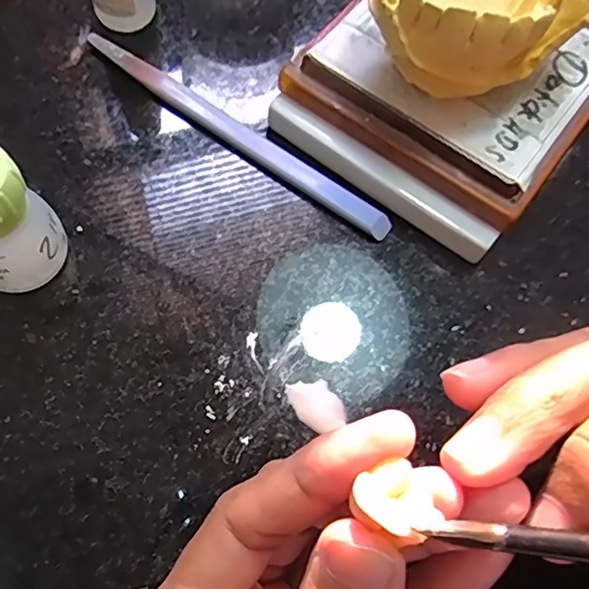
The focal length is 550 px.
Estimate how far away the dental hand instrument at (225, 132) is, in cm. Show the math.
Edge pixels: (86, 39), (388, 233)
Actual size: about 13.6 cm
Apparent size = sqrt((388 - 86)^2 + (233 - 39)^2) = 359 px
Distance from the camera = focal length * actual size / apparent size = 550 * 13.6 / 359 = 20.8 cm
